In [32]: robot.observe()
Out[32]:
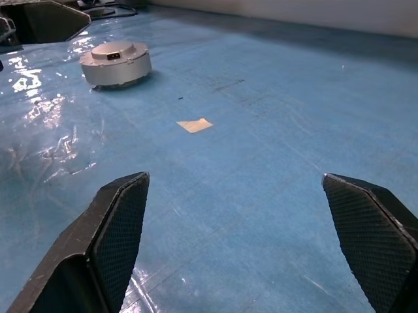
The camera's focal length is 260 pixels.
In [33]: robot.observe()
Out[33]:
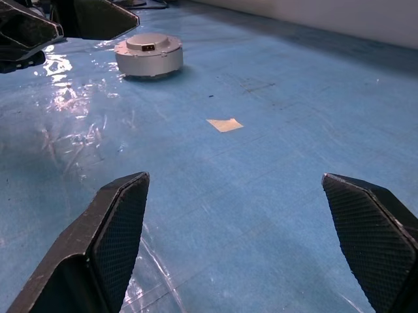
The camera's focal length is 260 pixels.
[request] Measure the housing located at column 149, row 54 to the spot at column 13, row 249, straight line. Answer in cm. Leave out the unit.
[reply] 24.9
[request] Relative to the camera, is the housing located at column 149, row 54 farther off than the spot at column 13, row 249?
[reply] Yes
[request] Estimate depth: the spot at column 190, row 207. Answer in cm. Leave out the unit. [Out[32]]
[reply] 17.5
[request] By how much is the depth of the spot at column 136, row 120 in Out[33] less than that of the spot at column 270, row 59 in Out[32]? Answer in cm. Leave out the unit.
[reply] 14.7
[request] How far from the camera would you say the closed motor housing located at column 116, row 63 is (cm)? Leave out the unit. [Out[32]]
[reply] 31.6
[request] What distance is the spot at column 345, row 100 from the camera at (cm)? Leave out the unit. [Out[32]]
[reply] 28.9
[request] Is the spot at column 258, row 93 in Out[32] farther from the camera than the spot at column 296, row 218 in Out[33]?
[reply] Yes
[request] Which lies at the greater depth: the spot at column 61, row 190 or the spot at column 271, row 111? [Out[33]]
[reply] spot at column 271, row 111
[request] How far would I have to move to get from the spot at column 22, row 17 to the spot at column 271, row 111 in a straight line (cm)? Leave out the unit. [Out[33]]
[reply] 22.9
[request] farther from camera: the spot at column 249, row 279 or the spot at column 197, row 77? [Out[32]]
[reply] spot at column 197, row 77
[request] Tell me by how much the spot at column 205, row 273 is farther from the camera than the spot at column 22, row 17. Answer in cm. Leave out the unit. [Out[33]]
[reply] 2.6
